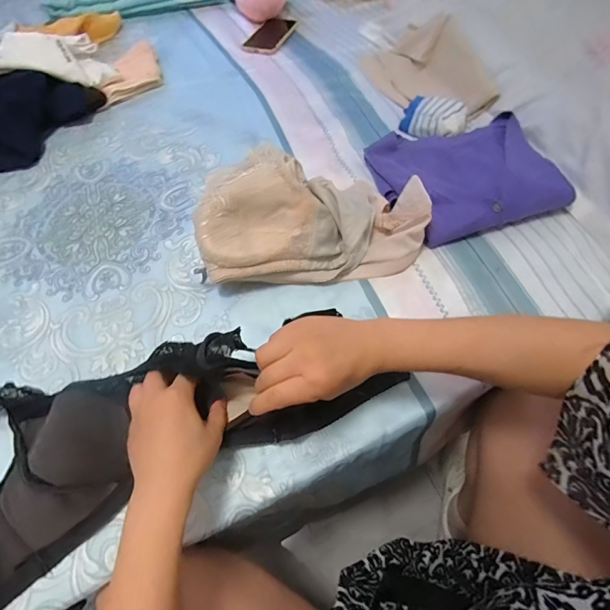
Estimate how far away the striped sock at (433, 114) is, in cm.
64.2
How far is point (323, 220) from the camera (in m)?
0.439
